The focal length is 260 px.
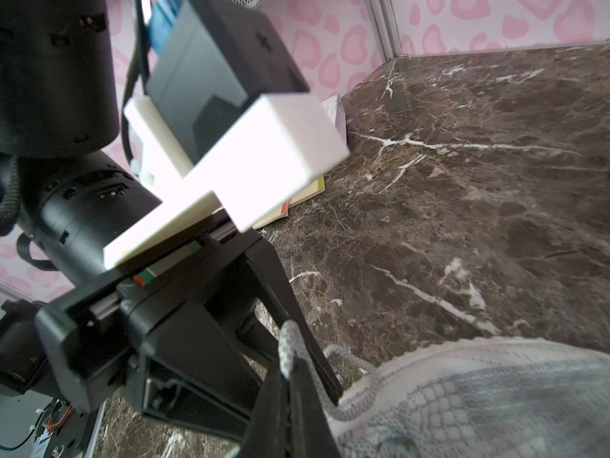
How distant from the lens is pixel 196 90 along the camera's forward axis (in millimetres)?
68

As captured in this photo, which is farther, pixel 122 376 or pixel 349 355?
pixel 349 355

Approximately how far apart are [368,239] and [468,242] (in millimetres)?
88

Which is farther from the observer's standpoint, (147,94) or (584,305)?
(584,305)

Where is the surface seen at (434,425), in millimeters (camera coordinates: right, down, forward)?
(64, 92, 135)

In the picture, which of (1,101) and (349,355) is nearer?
(1,101)

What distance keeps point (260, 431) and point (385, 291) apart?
191 millimetres

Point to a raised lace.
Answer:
[286, 340]

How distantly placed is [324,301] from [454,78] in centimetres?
37.5

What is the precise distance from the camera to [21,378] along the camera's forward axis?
0.272 meters

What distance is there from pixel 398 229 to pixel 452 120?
0.174 meters

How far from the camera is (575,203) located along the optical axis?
0.209 meters

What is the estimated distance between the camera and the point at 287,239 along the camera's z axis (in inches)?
13.79

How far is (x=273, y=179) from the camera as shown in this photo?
62mm

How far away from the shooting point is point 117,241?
0.309ft

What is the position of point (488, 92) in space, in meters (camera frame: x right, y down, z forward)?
(0.230, -0.161, 0.345)

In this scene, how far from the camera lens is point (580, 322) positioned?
0.165 m

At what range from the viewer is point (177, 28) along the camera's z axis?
65 millimetres
